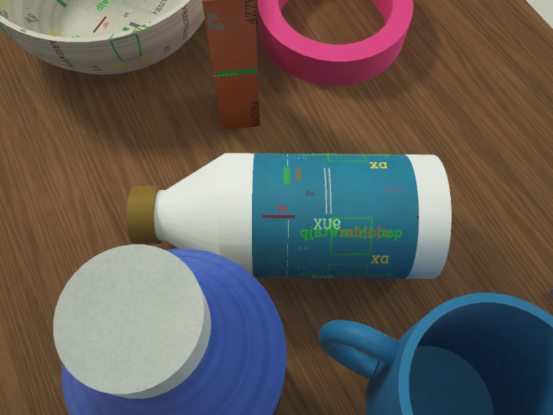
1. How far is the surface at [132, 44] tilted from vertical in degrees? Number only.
3
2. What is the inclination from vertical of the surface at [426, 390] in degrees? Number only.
90
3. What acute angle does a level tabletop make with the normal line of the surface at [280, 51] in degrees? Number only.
0
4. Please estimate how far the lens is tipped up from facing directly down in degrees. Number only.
24
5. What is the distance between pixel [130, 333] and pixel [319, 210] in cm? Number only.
14.6
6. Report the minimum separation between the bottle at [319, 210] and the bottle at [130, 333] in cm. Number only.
1.8
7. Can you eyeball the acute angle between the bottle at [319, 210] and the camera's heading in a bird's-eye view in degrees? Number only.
89
